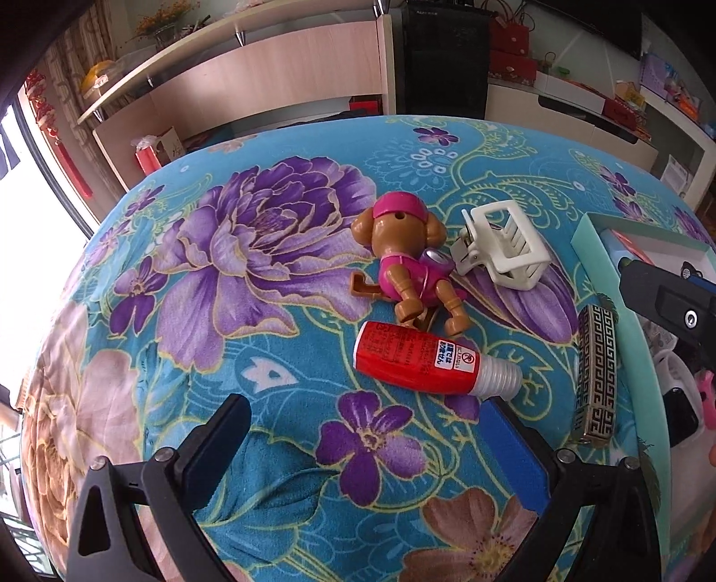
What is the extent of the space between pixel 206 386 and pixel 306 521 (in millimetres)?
85

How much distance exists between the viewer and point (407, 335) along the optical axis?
0.11m

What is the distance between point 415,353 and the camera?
109mm

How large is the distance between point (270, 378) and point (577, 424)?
0.15 meters

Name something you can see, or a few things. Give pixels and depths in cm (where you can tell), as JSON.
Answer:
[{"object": "red tube", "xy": [429, 358], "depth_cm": 10.7}, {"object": "white hair clip", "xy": [500, 250], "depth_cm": 13.2}, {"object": "patterned hair clasp", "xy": [598, 371]}, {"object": "brown toy dog", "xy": [407, 264], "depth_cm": 12.6}]

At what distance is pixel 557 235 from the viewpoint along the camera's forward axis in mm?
164

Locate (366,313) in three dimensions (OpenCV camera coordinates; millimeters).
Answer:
(2, -1, 142)

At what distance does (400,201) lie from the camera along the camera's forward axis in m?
0.13

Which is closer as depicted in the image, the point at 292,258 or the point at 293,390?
the point at 293,390

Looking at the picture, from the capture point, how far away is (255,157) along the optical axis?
0.828 ft

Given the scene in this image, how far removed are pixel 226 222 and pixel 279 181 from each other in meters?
0.06

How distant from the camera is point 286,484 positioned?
10.0 cm

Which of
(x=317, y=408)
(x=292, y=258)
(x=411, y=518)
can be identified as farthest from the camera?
(x=292, y=258)

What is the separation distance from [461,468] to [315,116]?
160.3 centimetres

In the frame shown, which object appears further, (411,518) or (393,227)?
(393,227)

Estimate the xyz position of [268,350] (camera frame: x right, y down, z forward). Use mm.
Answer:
(-49, 18, 135)

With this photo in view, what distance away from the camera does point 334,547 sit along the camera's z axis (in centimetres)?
8.3

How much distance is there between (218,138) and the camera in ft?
3.62
